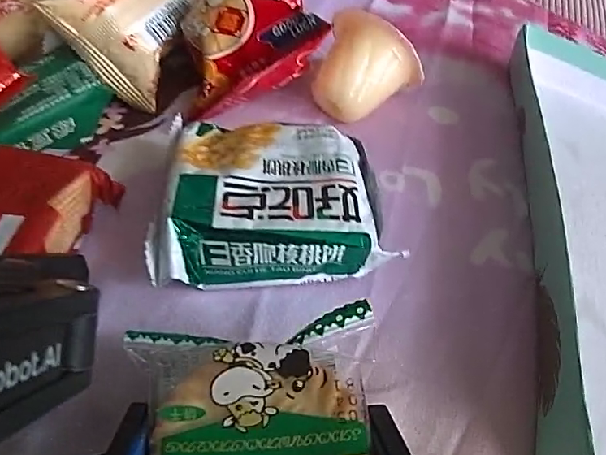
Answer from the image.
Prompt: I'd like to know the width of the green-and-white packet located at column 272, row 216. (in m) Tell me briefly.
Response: I'd put it at 0.061 meters.

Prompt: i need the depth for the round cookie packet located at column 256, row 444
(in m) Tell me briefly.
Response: Roughly 0.099 meters.

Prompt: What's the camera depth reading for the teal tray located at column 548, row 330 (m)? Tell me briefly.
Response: It's about 0.139 meters away.

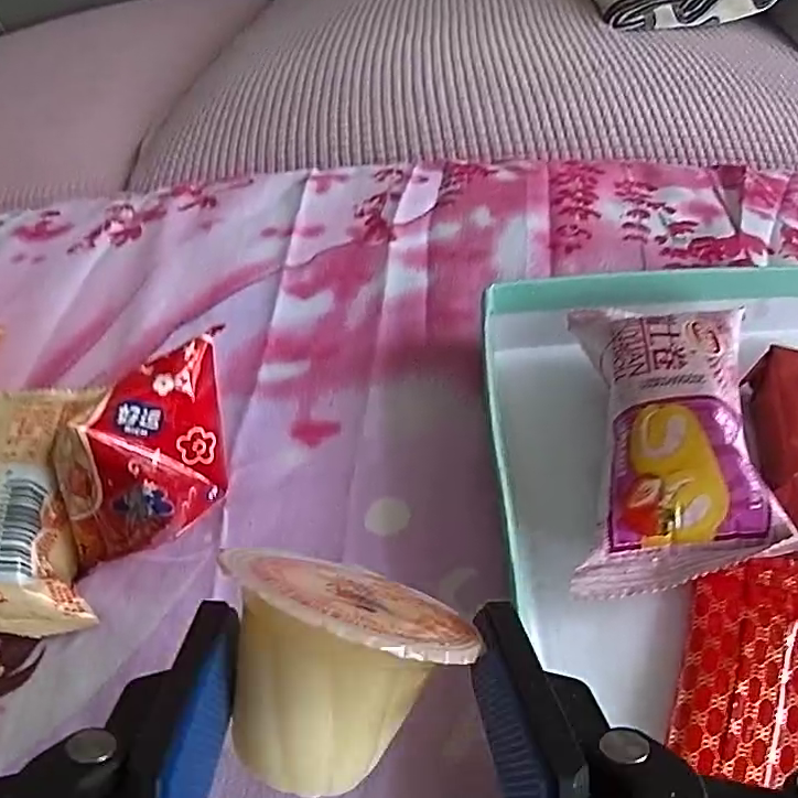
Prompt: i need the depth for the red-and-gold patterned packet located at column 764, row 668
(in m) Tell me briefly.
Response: Roughly 0.151 meters.

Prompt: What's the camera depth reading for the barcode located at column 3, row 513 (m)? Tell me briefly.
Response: It's about 0.197 meters away.

